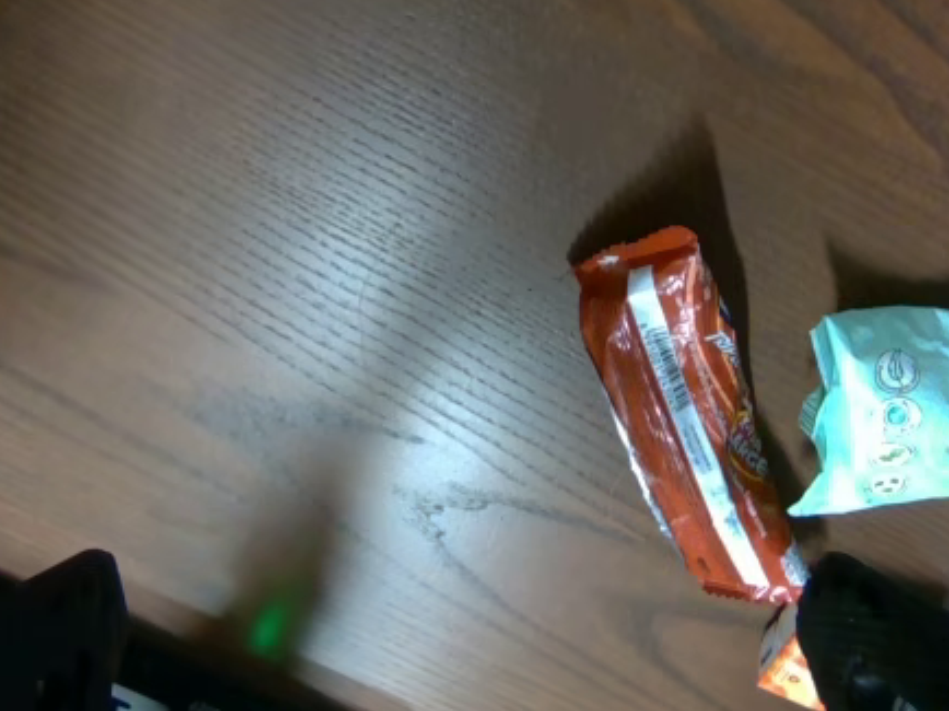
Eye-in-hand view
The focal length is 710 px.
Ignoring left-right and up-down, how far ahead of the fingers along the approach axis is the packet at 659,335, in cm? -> In the pointing direction, the distance still to close between the jaws and the packet at 659,335 is 14.3 centimeters.
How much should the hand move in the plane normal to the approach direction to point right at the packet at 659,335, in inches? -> In the gripper's frame, pointing the fingers straight at the packet at 659,335 calls for a shift of 2.7 inches to the right and 1.2 inches down.
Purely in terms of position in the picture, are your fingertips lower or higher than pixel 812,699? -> In the picture, the fingertips appear higher than pixel 812,699.
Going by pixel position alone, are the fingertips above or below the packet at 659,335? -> The fingertips appear below the packet at 659,335 in the image.
